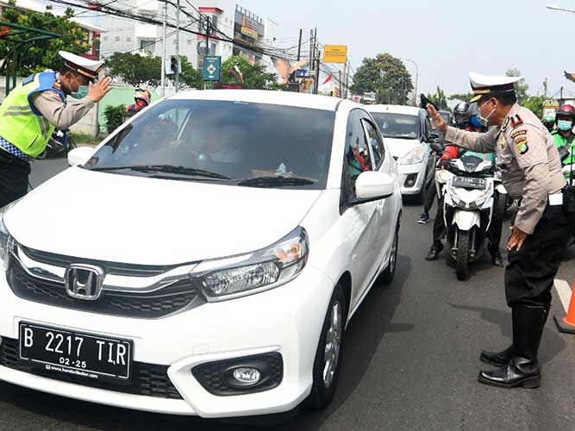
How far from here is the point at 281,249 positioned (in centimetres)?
306

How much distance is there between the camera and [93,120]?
25686 millimetres

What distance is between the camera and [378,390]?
3.87 m

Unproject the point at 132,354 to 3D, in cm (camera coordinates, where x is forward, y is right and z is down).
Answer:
(280, -62, 56)

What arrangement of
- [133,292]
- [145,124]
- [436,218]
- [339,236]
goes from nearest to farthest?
[133,292] → [339,236] → [145,124] → [436,218]

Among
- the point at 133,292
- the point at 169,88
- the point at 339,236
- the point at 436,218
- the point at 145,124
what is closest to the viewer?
the point at 133,292

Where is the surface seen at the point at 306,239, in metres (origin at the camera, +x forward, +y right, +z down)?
(3.23, 0.09, 0.11)

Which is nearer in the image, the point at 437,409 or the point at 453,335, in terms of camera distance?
the point at 437,409

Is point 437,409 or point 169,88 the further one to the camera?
point 169,88

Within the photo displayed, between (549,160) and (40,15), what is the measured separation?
32608 mm

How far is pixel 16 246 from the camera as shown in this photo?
10.1 feet

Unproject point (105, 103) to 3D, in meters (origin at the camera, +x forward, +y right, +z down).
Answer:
(33.85, -8.85, -5.43)

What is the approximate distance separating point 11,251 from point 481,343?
10.6ft

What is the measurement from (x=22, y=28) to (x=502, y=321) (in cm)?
1049

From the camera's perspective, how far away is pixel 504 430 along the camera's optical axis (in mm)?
3511

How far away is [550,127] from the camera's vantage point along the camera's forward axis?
1151 cm

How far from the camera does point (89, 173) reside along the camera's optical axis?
395 centimetres

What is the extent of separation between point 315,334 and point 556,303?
3.83 m

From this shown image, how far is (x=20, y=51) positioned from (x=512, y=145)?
48.0 ft

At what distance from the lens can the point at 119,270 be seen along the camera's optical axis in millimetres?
2864

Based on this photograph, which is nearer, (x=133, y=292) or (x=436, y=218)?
(x=133, y=292)

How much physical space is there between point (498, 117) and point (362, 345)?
167cm

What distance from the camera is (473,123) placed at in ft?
24.9
